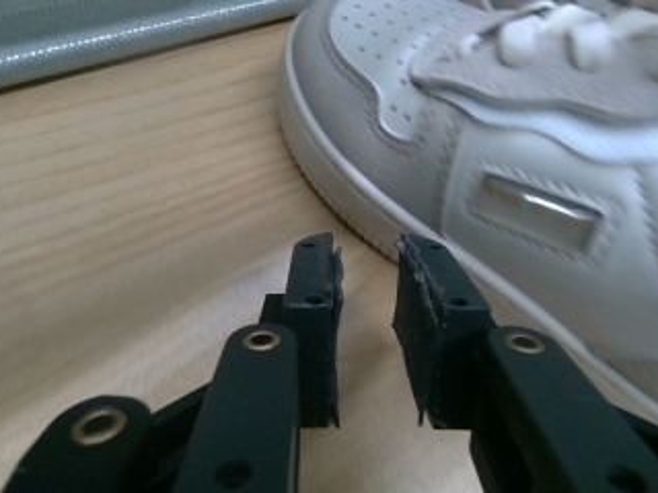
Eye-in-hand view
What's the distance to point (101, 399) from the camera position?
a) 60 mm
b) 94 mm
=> a
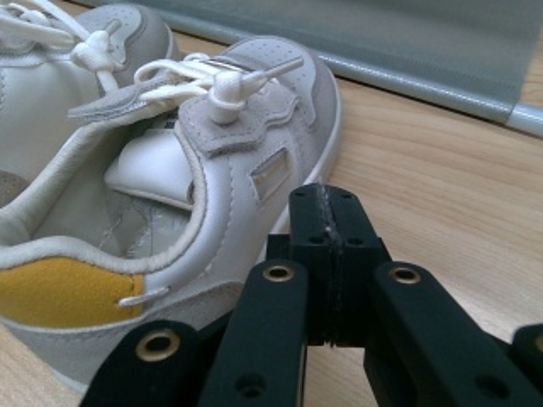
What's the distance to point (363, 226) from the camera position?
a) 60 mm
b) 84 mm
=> b
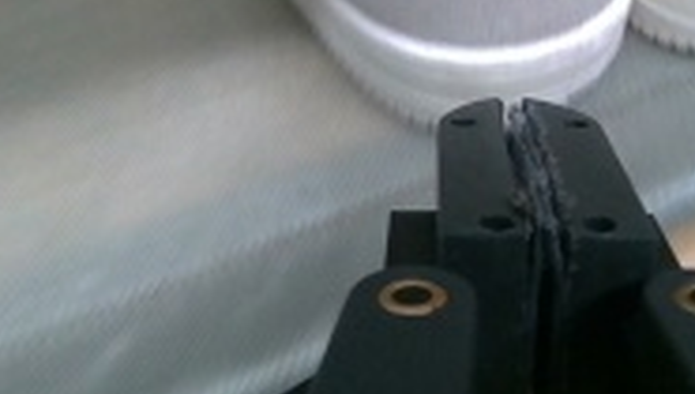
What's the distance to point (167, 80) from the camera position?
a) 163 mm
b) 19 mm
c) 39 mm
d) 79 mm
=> a
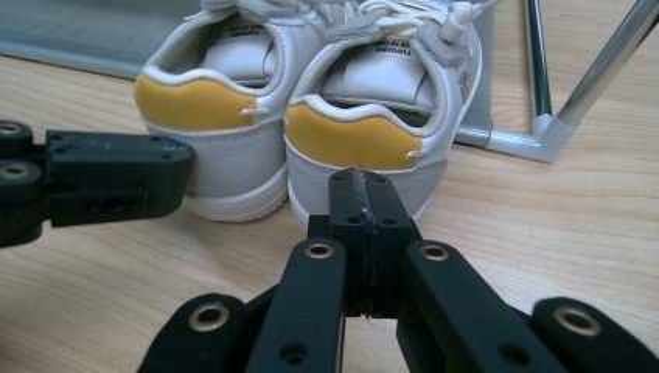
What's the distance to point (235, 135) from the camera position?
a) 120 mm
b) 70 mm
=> a
